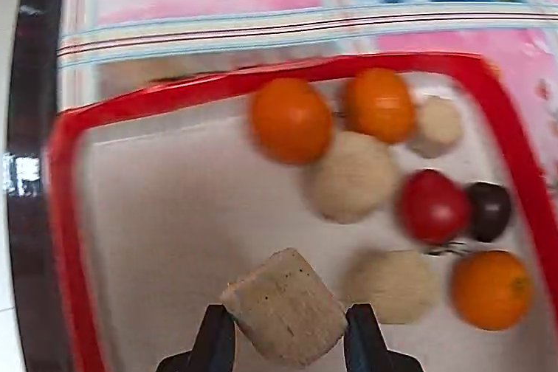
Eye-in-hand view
[request] If a bug swapped left and right in a detector, which object would it wrongly call the left one, the orange at pixel (488, 283) or the beige cut chunk at pixel (283, 307)?
1) the orange 2) the beige cut chunk
[reply] 1
[request] If the beige cut chunk at pixel (283, 307) were pushed straight away from the orange at pixel (488, 283), which way would it move from the camera's view, left or right?
1) left 2) right
[reply] 1
[request] With only the camera's flash lighting them and equally reflective surfaces, which should I tell someone will look dimmer, the red tomato at pixel (430, 207) or the beige cut chunk at pixel (283, 307)?
1) the beige cut chunk 2) the red tomato
[reply] 2
[request] Assuming the red tomato at pixel (430, 207) and the beige cut chunk at pixel (283, 307) were identical in real size, which would cover more pixels, the red tomato at pixel (430, 207) or the beige cut chunk at pixel (283, 307)?
1) the beige cut chunk 2) the red tomato
[reply] 1
